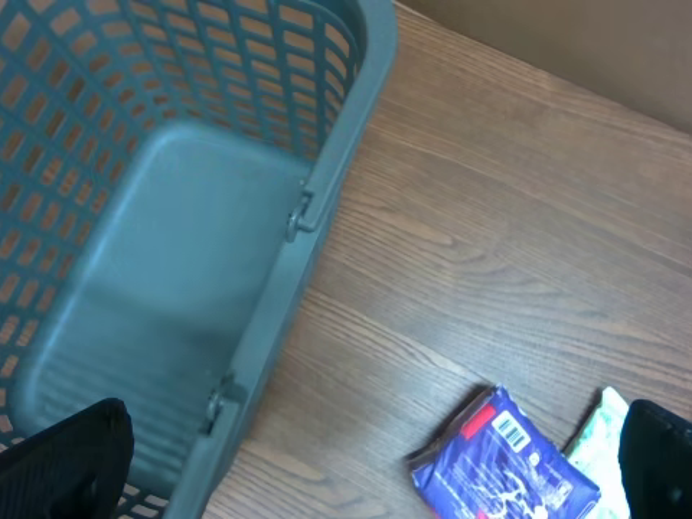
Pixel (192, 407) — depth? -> 475 mm.
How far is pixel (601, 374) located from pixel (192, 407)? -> 428 mm.
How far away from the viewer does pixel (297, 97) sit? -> 401 mm.
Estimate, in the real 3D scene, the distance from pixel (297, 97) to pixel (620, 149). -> 400 mm.
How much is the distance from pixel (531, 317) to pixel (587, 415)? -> 115 mm.
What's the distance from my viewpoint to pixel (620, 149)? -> 547 mm.
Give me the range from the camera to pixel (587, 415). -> 475 mm.
